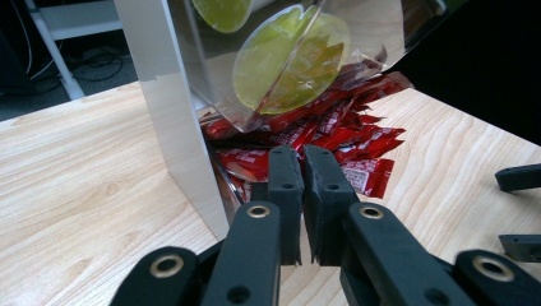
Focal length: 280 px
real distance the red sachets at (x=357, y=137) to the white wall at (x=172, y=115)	119 millimeters.
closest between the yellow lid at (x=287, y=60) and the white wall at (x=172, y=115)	The yellow lid.
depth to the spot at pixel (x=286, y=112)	139 millimeters.
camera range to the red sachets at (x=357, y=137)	180 millimeters.
